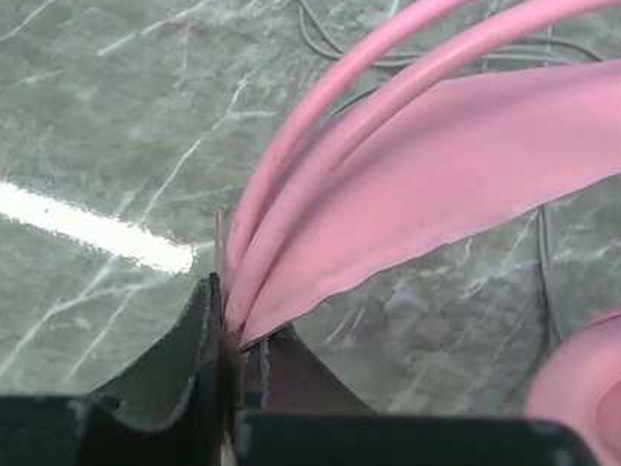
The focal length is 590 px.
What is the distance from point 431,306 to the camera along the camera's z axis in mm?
354

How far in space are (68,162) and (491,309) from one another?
0.26m

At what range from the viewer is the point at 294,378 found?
86 mm

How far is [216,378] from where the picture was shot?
0.09 m

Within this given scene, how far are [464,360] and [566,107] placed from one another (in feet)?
0.87

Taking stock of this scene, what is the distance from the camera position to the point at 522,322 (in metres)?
0.36

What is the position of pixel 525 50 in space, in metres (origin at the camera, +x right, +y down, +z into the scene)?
(0.143, -0.122, 0.398)

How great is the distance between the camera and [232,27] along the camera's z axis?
35.7 cm

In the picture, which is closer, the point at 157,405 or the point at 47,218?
the point at 157,405

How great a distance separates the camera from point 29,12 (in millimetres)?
332

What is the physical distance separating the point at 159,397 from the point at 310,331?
265mm

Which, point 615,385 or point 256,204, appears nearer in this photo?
point 256,204

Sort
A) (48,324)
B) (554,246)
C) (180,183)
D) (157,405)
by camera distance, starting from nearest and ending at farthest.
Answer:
(157,405) → (48,324) → (180,183) → (554,246)

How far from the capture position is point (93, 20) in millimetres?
339

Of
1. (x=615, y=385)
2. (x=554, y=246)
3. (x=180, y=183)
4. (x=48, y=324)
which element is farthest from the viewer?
(x=554, y=246)

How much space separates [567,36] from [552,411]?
0.30m

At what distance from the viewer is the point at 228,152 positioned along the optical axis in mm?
343

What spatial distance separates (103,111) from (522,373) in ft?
0.96

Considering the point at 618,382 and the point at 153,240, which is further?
the point at 153,240

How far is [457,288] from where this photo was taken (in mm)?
359

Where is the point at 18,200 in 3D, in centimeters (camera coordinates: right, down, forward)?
(-16.2, -1.8, 31.4)

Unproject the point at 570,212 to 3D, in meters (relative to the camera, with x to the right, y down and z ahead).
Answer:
(0.166, -0.013, 0.385)
